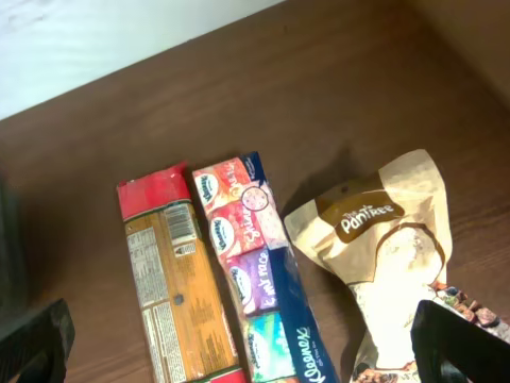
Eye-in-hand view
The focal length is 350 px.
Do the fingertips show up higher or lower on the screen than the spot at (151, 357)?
The fingertips are higher in the photo.
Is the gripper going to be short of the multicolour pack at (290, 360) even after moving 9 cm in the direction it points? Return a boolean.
True
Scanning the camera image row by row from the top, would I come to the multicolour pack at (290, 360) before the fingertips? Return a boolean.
False.
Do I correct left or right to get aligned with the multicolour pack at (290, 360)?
It's right for the multicolour pack at (290, 360).
